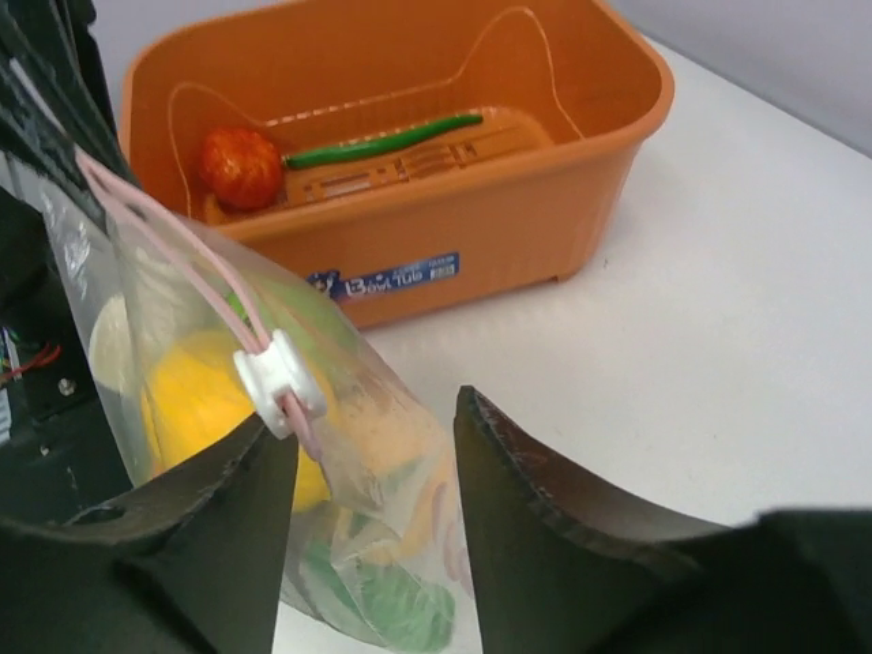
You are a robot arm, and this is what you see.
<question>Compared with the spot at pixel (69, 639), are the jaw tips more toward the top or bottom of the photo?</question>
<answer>Top.</answer>
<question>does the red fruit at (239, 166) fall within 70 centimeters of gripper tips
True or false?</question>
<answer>True.</answer>
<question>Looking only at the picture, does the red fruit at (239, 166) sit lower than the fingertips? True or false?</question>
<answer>False.</answer>
